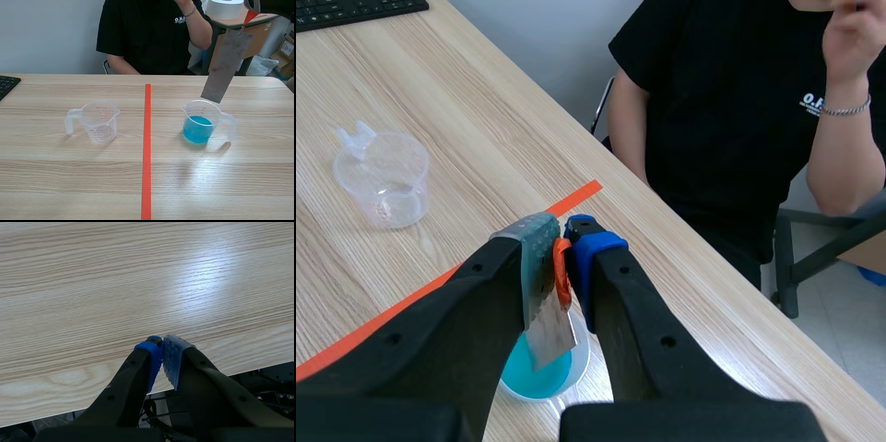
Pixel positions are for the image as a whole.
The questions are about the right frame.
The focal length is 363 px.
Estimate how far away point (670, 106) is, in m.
0.70
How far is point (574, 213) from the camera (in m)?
0.52
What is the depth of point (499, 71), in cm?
63.9
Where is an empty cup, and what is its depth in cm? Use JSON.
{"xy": [383, 177], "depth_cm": 46.2}
